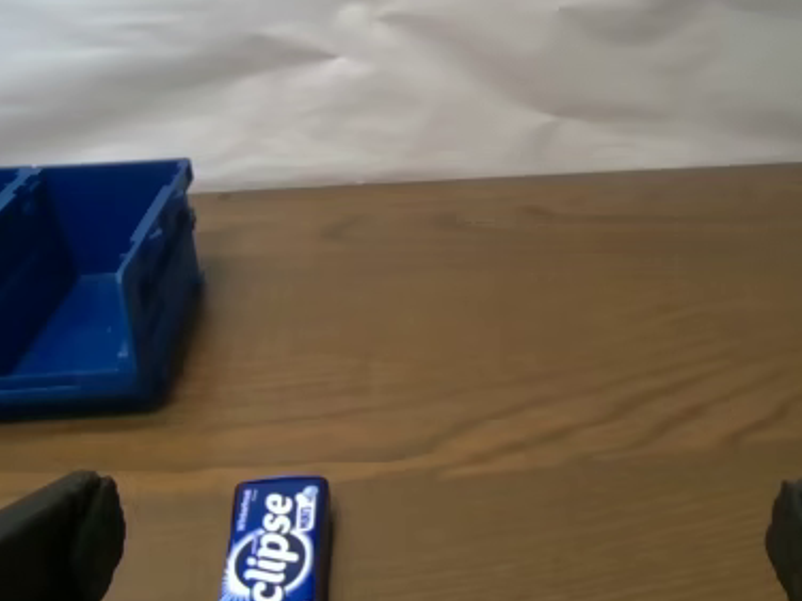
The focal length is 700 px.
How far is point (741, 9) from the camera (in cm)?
58.6
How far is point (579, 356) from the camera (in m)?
0.408
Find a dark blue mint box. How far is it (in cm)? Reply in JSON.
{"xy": [274, 585], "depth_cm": 25.2}
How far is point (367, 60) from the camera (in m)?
0.566
